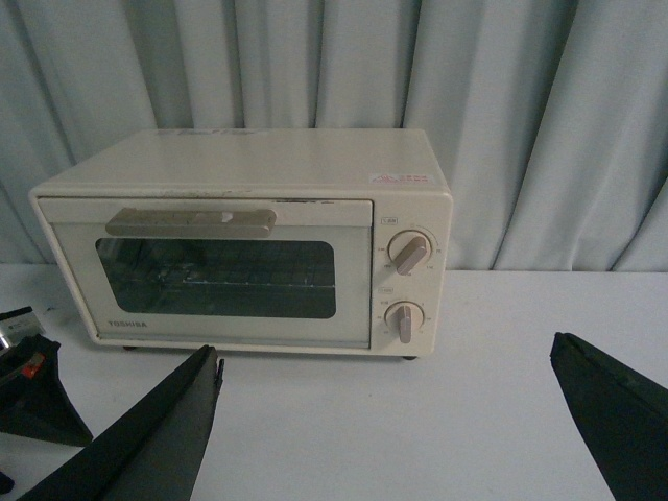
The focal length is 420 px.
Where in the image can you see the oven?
[240,252]

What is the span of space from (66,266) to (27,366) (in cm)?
12.5

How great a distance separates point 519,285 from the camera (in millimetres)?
574

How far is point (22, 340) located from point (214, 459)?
0.178 m

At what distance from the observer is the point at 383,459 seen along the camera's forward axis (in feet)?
1.165

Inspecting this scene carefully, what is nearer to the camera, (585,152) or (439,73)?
(439,73)

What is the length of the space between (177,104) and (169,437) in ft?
1.662

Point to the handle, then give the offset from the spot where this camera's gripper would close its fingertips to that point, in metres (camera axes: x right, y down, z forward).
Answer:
(191,221), offset (-0.121, -0.049, 0.228)

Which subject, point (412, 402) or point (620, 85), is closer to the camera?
point (412, 402)

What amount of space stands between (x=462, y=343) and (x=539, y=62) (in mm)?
325

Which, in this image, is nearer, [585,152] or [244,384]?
[244,384]

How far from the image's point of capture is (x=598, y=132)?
0.475m

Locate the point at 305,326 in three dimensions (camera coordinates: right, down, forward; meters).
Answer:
(-0.029, 0.070, 0.410)

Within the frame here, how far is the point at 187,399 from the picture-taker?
0.269 feet

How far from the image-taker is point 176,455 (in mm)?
79

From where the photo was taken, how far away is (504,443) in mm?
367

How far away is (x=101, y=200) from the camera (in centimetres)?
34.7

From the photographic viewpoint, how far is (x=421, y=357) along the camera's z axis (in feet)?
1.503

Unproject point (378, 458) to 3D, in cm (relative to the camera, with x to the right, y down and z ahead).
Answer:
(3.8, 17.5, 35.6)
